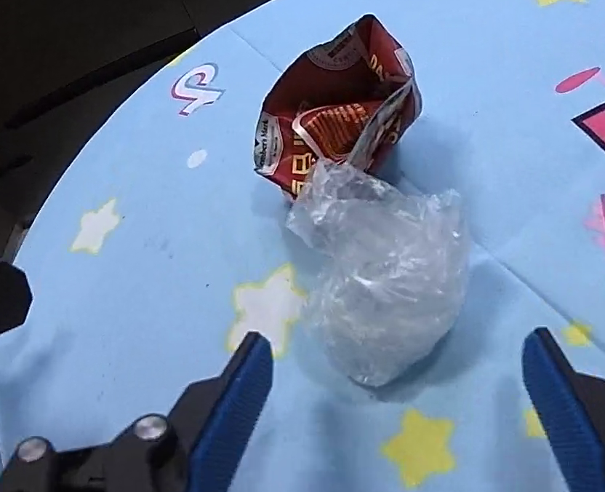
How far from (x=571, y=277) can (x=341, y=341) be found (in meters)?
0.081

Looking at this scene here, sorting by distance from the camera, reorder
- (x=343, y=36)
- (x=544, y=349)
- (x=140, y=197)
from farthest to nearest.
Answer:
(x=140, y=197)
(x=343, y=36)
(x=544, y=349)

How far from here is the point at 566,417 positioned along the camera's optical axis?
76 millimetres

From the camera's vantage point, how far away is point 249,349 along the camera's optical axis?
10.8 cm

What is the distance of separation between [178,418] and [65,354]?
0.506 feet

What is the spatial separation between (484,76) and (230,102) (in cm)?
15.0

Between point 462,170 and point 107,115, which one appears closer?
point 462,170

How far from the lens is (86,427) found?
174 millimetres

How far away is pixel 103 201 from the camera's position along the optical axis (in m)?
0.258

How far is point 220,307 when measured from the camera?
182mm

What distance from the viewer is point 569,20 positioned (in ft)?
0.660

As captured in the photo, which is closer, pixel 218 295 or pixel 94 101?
pixel 218 295

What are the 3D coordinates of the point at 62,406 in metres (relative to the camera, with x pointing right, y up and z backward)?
(-0.121, -0.077, -0.186)

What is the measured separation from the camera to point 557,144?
0.529 feet

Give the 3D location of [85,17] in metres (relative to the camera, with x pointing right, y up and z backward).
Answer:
(-0.465, 0.439, -0.745)

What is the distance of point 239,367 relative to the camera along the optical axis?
0.332ft

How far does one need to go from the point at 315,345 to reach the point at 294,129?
3.48 inches

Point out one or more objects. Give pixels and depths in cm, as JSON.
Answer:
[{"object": "wad", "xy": [388, 287], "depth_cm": 12.3}, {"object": "wrapper", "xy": [337, 113], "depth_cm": 18.0}]
